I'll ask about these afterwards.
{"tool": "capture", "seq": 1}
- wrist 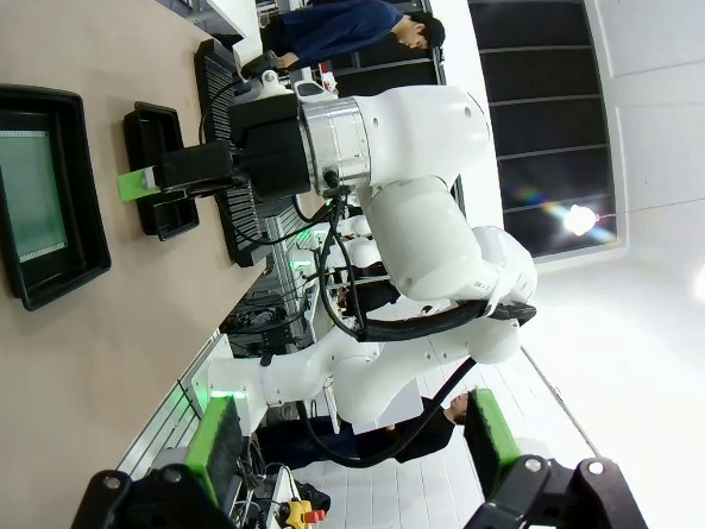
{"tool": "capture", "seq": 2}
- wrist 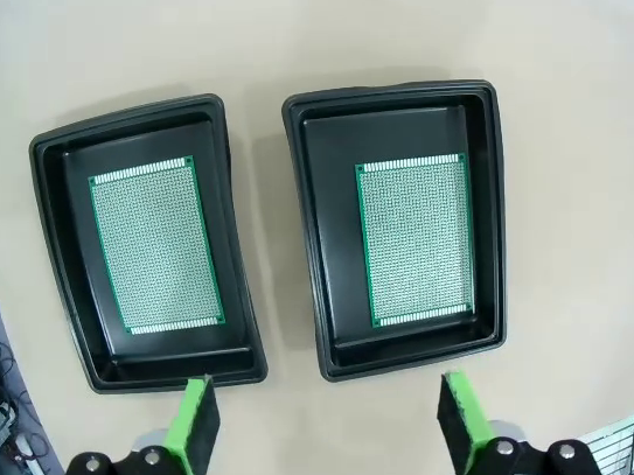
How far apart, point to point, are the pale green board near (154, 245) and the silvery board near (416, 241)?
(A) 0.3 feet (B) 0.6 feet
(B)

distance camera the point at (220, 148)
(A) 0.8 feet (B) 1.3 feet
(A)

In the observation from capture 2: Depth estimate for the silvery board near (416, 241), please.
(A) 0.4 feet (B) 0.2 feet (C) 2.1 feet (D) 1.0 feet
(D)

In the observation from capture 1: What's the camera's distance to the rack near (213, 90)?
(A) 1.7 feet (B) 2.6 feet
(B)

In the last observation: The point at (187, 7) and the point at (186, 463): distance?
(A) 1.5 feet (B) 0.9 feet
(B)

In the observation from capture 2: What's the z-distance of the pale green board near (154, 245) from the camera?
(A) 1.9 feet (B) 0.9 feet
(B)

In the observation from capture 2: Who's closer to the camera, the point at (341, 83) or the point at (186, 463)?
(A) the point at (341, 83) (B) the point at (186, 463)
(B)

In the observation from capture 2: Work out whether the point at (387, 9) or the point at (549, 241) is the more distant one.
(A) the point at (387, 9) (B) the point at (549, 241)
(B)

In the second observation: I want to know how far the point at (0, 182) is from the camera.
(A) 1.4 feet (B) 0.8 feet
(B)

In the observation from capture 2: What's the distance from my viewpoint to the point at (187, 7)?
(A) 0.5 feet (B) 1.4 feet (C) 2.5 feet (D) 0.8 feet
(D)

